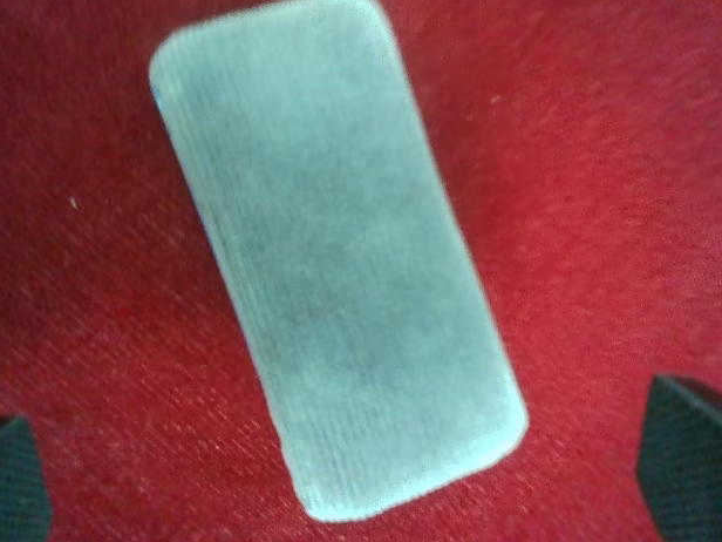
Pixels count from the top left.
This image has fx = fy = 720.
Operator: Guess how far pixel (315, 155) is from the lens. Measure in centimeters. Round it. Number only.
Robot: 17
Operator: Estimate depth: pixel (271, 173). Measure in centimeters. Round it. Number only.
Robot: 17
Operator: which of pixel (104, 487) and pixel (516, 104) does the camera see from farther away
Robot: pixel (516, 104)
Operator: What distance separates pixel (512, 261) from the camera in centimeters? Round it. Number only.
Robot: 21
